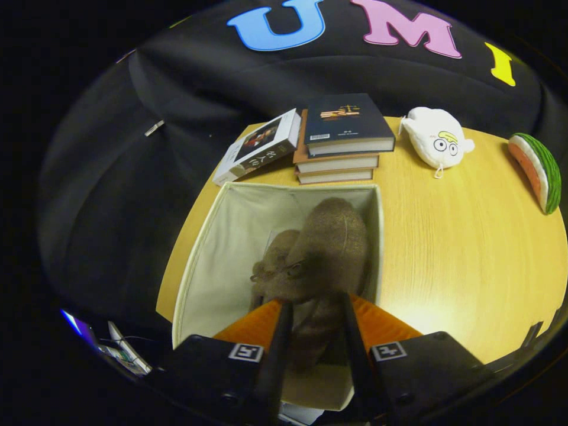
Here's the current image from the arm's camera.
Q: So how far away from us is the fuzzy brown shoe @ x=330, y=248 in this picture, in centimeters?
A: The fuzzy brown shoe @ x=330, y=248 sits about 14.6cm away.
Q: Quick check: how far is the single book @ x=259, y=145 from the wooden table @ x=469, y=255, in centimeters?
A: Roughly 52.0cm.
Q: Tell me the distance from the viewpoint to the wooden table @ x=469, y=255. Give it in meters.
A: I'd estimate 0.218m.
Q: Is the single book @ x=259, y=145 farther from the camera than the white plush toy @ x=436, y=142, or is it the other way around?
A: The farther one is the single book.
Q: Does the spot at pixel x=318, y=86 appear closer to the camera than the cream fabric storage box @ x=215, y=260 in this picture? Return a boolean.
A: false
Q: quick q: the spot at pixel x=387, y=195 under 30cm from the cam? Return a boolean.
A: false
